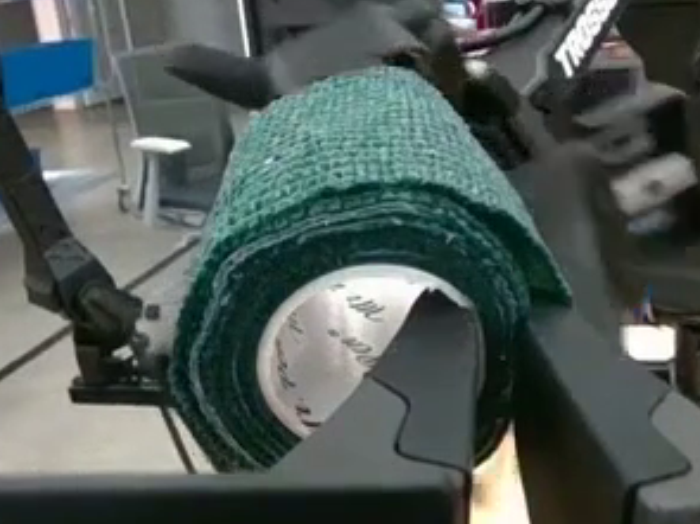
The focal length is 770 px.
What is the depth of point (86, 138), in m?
4.38
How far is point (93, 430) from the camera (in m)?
2.32
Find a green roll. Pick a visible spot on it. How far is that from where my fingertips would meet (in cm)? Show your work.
Where the fingertips would meet: at (497, 314), depth ≈ 10.9 cm
Green roll: at (364, 188), depth ≈ 9.4 cm
Forward = object depth - fingertip depth = 9.4 - 10.9 = -1.5 cm
Right of the fingertips ≈ -1.8 cm
Down from the fingertips ≈ -1.8 cm
Total distance = √(forward² + right² + down²) = √((-1.5)² + (-1.8)² + (-1.8)²) = 3.0 cm
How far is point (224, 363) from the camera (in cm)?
9.9
